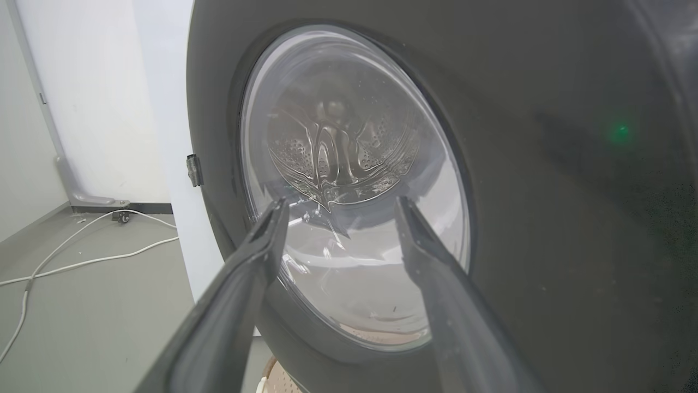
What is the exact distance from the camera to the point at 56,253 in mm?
841

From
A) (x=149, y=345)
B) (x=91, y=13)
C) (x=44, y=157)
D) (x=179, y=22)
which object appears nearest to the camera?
(x=179, y=22)

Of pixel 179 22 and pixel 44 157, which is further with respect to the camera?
pixel 44 157

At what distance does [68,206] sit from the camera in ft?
3.242

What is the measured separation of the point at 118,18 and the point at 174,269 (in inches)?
30.65

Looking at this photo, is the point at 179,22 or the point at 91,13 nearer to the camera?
the point at 179,22

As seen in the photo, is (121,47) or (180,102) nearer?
(180,102)

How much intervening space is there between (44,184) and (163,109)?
939 mm

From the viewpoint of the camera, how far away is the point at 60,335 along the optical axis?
0.599m

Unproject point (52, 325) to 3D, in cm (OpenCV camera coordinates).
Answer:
(-72.8, 33.8, 61.9)

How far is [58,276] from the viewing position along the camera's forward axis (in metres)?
0.761

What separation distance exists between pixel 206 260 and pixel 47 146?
901 mm

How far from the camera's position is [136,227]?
100.1 cm

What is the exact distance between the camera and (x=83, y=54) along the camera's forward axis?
80.0 cm

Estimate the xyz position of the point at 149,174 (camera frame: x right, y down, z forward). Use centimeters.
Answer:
(-75.1, -5.5, 100.7)

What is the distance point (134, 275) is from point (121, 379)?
339 millimetres

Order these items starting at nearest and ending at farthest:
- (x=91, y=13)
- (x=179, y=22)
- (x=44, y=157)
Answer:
(x=179, y=22) < (x=91, y=13) < (x=44, y=157)

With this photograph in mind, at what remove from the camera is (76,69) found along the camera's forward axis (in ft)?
2.679

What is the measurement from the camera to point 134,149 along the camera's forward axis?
3.140 feet

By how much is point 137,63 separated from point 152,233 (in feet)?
1.919

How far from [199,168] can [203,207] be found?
9.0 cm

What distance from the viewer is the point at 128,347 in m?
0.593

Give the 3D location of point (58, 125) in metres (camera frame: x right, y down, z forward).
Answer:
(-1.000, -0.219, 0.885)
